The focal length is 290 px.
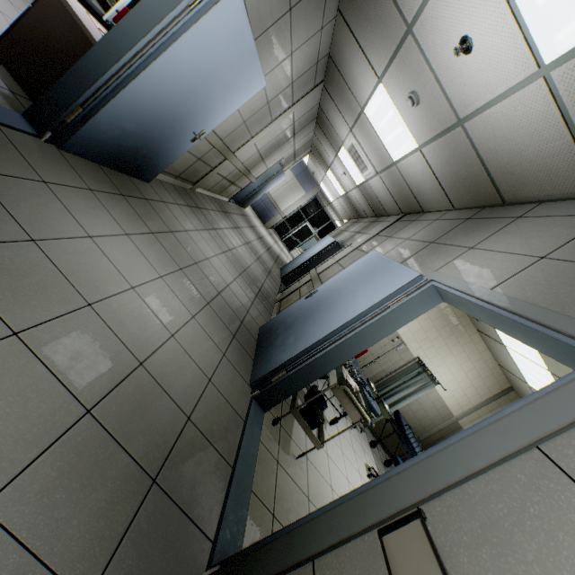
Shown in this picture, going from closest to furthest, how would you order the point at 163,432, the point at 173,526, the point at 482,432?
1. the point at 482,432
2. the point at 173,526
3. the point at 163,432

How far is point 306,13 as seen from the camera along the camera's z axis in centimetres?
328

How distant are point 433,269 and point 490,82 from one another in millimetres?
1588

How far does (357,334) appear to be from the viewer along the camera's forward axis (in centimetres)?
272

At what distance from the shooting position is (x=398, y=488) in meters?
1.20

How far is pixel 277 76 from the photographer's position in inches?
163

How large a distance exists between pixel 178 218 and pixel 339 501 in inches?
157

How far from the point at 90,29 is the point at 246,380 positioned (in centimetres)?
348

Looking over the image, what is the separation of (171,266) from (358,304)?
2.04 metres

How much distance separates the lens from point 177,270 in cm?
320

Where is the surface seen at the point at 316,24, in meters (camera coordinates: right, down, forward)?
(0.37, -3.30, 3.61)

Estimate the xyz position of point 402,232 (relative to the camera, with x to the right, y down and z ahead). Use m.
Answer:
(1.94, -0.93, 4.83)

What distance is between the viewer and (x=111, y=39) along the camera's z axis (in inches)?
88.7

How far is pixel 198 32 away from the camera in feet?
7.84

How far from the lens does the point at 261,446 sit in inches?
101

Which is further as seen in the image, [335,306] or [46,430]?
[335,306]

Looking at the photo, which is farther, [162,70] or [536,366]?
[536,366]

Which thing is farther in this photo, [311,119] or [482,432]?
[311,119]

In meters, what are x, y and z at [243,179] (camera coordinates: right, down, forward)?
(-1.22, -3.03, 8.05)

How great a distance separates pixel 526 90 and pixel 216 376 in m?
3.33

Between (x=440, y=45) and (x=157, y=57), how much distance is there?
244 cm

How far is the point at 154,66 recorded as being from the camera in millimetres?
2404

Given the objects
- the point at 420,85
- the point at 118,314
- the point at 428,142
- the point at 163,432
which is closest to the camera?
the point at 163,432
